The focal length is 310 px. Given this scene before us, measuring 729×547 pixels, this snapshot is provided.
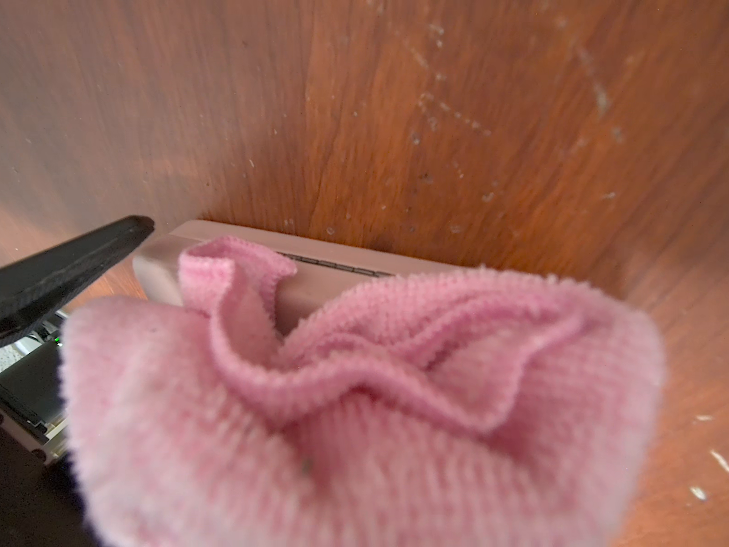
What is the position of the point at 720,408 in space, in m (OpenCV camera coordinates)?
(0.096, 0.034, 0.083)

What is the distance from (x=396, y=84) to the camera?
0.07m

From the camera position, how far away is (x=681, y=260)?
2.68 inches

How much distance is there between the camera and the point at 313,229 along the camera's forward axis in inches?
4.22

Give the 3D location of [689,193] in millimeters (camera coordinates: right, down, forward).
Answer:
(65, -15, 61)

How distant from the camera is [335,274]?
0.09 meters

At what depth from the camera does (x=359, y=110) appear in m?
0.08

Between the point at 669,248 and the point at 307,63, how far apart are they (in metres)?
0.09

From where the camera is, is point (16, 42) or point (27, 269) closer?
point (27, 269)

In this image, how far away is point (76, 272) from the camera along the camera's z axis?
10.6 cm

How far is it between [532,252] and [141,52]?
130mm

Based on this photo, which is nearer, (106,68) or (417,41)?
(417,41)

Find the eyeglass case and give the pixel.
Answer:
(328, 280)

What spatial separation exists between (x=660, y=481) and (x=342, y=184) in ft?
0.47

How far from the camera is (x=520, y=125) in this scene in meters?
0.07

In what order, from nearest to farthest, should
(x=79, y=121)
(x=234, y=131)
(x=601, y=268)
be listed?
(x=601, y=268), (x=234, y=131), (x=79, y=121)

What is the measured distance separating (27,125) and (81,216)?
0.05 meters

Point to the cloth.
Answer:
[361,401]

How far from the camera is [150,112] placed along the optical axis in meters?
0.11
